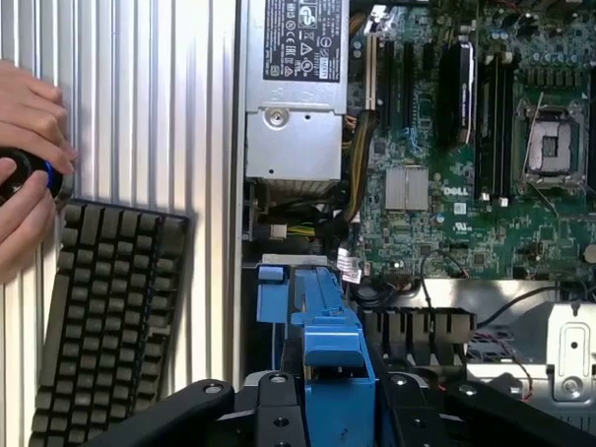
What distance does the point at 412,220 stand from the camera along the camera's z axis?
409mm

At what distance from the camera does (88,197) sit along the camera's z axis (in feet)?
1.384

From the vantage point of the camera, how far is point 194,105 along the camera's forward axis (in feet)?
1.401

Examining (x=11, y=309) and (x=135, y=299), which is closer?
(x=135, y=299)

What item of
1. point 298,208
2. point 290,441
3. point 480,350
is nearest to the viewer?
point 290,441

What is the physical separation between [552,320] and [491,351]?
6.2 cm

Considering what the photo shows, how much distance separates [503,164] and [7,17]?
0.553 m

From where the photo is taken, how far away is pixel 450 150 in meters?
0.372

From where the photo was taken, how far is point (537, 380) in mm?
331

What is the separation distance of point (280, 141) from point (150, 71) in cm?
25.1

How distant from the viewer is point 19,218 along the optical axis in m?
0.350

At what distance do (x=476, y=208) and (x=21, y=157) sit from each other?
1.504ft

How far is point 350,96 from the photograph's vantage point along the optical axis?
407 mm

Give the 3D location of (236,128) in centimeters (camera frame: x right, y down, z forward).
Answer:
(-4.0, -6.2, 25.4)

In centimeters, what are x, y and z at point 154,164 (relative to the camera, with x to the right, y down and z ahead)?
(-15.8, -6.4, 42.6)

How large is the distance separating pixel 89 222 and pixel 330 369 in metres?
0.351

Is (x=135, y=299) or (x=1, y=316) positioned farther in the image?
(x=1, y=316)

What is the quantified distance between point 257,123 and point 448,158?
0.791 ft

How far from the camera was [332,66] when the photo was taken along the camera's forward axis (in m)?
0.257

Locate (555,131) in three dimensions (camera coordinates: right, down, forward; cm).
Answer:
(27.6, -9.9, 41.2)

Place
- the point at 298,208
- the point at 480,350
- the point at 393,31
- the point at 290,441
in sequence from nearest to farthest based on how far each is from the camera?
the point at 290,441 → the point at 298,208 → the point at 480,350 → the point at 393,31

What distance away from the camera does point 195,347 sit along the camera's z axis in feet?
1.388
